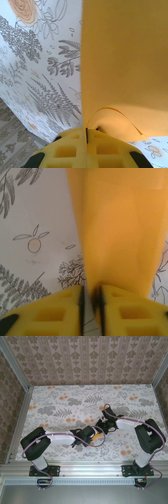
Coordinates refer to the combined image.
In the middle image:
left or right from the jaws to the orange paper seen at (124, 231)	right
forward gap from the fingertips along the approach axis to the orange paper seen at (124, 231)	0.011 m
